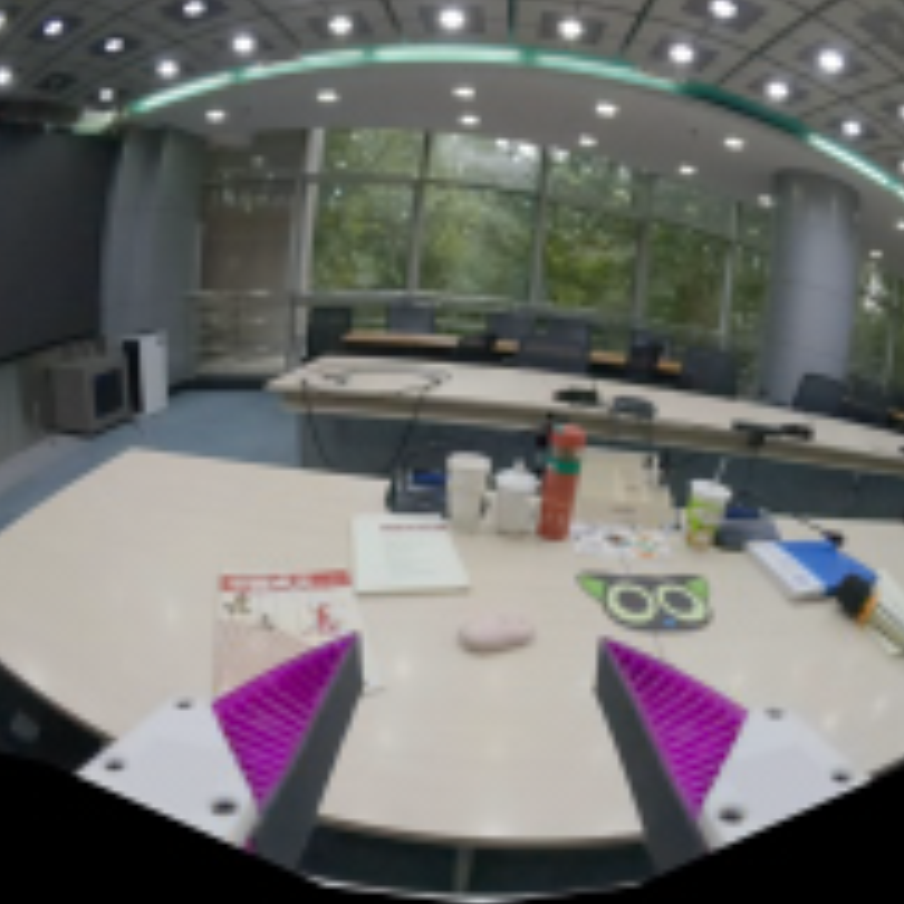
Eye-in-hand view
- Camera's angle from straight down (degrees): 71
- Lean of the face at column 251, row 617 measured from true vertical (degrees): 88
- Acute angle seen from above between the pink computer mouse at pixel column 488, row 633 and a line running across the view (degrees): 7
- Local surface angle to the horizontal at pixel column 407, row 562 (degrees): 2
